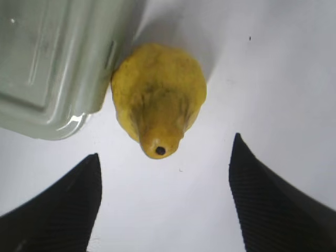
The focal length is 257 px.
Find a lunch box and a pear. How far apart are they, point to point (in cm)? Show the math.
Lunch box: at (53, 63), depth ≈ 15.8 cm
Pear: at (158, 100), depth ≈ 15.5 cm
Difference in the image plane ≈ 6.8 cm
Depth difference = 15.8 - 15.5 = 0.3 cm
Total distance = √(difference in the image plane² + depth difference²) = √(6.8² + 0.3²) = 6.8 cm
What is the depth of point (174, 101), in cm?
15.7
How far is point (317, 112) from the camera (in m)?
0.221
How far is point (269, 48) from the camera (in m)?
0.205
